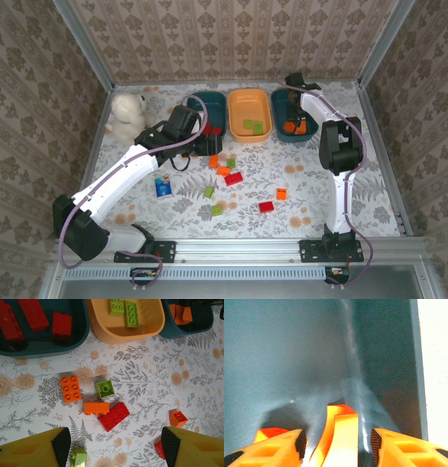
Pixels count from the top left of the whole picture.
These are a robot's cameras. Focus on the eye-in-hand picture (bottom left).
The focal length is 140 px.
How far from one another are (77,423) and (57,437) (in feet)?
0.680

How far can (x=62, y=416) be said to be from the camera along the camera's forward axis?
26.4cm

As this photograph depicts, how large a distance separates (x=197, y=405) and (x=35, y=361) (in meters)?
0.440

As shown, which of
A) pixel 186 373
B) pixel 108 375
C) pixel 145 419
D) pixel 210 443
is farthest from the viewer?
pixel 186 373

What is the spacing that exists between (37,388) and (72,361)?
3.35 inches

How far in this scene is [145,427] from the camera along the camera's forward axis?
0.330 m

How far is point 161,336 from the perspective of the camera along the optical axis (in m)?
0.380

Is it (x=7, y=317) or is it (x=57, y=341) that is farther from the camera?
(x=57, y=341)

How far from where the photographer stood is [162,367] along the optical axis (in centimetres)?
37.0

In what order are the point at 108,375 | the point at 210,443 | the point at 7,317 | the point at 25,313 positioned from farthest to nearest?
the point at 108,375, the point at 25,313, the point at 7,317, the point at 210,443

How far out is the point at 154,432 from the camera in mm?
339

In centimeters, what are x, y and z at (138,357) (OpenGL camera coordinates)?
(6.4, 6.4, -34.4)

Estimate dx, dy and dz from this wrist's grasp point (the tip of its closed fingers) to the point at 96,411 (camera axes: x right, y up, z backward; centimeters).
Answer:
(-3.3, -1.9, -16.4)

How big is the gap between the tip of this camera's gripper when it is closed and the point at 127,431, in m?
0.233

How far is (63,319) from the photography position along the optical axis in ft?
0.815

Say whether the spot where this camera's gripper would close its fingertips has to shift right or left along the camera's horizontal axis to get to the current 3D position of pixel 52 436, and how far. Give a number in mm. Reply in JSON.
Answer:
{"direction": "left", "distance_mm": 36}

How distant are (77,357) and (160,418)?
0.252 meters

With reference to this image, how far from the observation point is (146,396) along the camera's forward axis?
341mm

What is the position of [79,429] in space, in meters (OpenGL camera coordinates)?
(-0.067, -0.094, -0.273)

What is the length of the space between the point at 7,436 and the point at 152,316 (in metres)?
0.380

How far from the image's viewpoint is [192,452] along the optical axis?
59 mm

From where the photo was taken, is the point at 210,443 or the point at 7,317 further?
the point at 7,317

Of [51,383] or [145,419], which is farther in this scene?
[145,419]

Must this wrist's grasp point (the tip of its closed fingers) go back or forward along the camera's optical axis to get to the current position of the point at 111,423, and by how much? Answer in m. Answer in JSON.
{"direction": "forward", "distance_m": 0.185}

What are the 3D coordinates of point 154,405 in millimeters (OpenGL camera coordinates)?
(104, -57, -347)

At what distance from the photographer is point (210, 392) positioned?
0.436 m

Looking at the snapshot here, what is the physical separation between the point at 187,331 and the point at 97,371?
12.37 inches
